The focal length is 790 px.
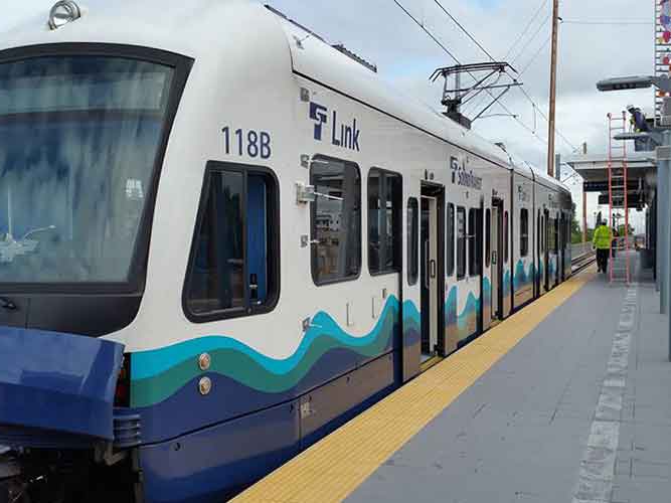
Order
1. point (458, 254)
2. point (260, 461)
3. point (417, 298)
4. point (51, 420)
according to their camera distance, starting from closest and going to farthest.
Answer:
point (51, 420) → point (260, 461) → point (417, 298) → point (458, 254)

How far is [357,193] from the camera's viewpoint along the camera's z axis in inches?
254

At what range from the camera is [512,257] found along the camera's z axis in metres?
14.2

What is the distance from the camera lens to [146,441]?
410 cm

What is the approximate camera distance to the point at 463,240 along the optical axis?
33.7 feet

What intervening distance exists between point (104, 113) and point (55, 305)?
1082 millimetres

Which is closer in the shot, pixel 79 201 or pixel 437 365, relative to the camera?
pixel 79 201

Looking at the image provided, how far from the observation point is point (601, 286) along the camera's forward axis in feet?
65.9

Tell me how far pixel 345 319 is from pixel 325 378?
1.88 feet

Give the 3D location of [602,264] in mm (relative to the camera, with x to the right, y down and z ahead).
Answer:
(8613, 406, 25539)

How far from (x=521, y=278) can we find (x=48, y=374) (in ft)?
40.9

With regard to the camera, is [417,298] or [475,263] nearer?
[417,298]

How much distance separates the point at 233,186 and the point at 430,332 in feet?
16.5

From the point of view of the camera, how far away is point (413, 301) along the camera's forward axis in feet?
26.2

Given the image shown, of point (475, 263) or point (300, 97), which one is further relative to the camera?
point (475, 263)

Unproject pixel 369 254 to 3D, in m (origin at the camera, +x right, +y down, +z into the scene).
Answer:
(0.29, 0.02, 6.81)

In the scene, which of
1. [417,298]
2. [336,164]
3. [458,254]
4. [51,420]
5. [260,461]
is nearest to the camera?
[51,420]

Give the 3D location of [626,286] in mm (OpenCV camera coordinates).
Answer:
(7373, 880, 20049)

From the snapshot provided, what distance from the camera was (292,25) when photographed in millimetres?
5760

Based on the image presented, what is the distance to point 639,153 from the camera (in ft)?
69.6

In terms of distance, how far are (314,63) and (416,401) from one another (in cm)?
298

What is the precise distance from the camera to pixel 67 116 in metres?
4.36

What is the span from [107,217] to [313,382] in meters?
2.11
